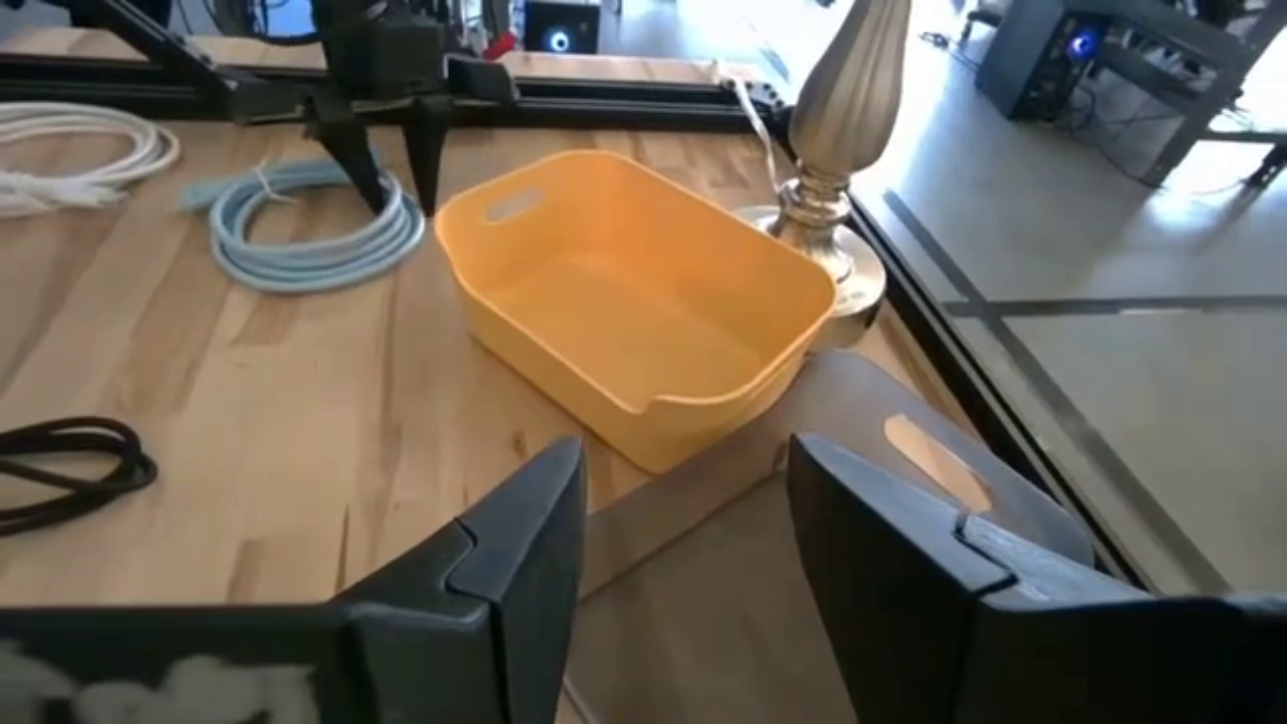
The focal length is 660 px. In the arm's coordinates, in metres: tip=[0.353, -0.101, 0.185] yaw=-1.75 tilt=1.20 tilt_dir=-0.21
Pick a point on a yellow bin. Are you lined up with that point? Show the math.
Yellow bin: at (634, 282)
Spot straight below the gripper: below the picture
Error right in the picture ≈ -0.002 m
Error up in the picture ≈ 0.305 m
Picture right, in the arm's axes = (cos(yaw), sin(yaw)) = (cos(-1.75), sin(-1.75)) = (-0.178, -0.984)
Picture up, in the arm's axes = (-sin(yaw), cos(yaw)) = (0.984, -0.178)
Move = error right × picture right + error up × picture up = -0.002 × (-0.178, -0.984) + 0.305 × (0.984, -0.178) = (0.300, -0.052) m
Goal = tip + move = (0.353, -0.101) + (0.300, -0.052) = (0.653, -0.153) m
Length of the move = √(0.300² + (-0.052)²) = 0.304 m
Lined up (within 0.02 m)? 0.304 ≥ 0.02, so no
